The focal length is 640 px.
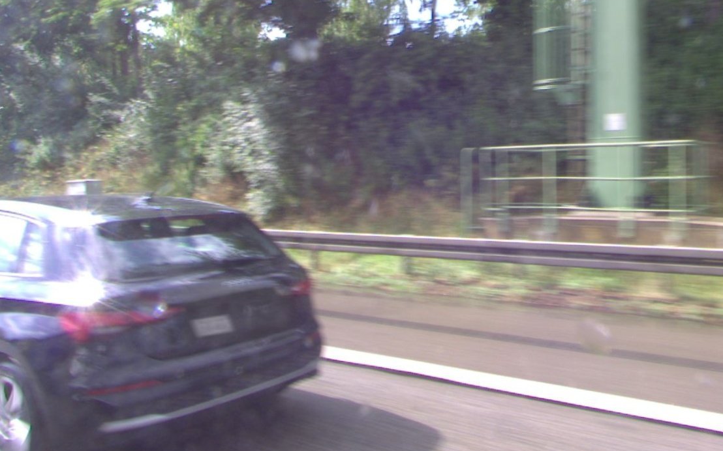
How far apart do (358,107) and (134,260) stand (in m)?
13.7

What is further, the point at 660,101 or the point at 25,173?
the point at 25,173

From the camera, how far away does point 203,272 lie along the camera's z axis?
3.61 meters

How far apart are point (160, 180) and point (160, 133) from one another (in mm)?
2748

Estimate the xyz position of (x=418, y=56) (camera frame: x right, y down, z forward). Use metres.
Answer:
(1.44, -4.09, 15.89)

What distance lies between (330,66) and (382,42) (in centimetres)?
195

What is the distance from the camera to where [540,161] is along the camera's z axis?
511 inches

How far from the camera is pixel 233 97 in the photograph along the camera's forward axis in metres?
20.6

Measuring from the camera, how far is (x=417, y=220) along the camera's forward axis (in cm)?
1357

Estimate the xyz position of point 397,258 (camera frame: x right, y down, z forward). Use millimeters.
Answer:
(674, 570, 11754)

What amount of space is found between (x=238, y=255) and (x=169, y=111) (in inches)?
779

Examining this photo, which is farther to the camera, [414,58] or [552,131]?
[414,58]

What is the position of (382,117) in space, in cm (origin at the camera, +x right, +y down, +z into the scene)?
(56, -264, 1626)

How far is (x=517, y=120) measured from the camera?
13852 millimetres

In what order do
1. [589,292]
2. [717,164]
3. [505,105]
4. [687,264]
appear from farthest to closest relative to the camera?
[505,105]
[717,164]
[589,292]
[687,264]

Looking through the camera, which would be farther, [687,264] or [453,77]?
[453,77]

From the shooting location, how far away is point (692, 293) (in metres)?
7.59

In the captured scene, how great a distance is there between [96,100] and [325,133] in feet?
49.4

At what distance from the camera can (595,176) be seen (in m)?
9.87

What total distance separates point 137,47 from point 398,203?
17220mm

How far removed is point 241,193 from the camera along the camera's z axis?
18.3m

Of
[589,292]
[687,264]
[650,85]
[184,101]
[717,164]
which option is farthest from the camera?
[184,101]

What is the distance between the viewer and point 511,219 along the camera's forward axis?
34.0ft
